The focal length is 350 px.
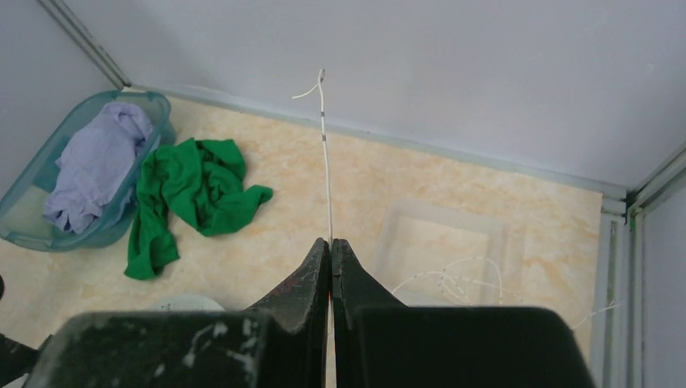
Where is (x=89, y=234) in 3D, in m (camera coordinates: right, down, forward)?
(-0.428, 0.063, 0.583)

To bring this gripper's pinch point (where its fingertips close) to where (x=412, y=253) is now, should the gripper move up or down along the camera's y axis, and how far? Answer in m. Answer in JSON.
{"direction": "down", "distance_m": 0.072}

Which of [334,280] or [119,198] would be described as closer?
[334,280]

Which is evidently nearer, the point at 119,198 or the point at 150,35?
the point at 119,198

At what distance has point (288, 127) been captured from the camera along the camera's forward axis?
754 mm

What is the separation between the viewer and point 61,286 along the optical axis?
0.635 metres

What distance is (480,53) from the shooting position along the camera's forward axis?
497mm

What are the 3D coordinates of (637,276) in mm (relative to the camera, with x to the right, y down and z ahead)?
(445, 121, 523)

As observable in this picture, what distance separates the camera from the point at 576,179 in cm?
60.4

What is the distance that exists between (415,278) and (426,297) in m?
0.034

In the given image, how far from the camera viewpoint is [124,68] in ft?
2.997

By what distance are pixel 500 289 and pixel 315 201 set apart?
339 millimetres

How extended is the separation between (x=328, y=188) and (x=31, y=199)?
0.595 m

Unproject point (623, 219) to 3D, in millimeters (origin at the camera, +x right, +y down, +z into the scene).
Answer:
(458, 38, 565)

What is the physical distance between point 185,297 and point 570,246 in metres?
0.591

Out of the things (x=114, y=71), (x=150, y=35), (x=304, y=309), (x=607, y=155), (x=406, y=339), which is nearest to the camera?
(x=406, y=339)

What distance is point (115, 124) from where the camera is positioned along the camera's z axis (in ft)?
2.438

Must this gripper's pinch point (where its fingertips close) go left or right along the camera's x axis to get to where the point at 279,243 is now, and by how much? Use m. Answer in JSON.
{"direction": "left", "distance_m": 0.108}

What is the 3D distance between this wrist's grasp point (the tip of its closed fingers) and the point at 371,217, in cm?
46.7

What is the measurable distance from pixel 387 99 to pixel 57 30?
0.774 metres

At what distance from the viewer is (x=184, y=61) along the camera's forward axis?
30.91 inches

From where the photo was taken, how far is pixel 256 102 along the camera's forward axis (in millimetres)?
801

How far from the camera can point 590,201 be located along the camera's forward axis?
22.39 inches

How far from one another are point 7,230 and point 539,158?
95.7cm

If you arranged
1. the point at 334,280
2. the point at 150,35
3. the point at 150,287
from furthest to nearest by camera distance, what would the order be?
the point at 150,35 → the point at 150,287 → the point at 334,280

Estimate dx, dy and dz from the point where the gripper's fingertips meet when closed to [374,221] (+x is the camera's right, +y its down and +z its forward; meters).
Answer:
(0.059, 0.024, 0.459)
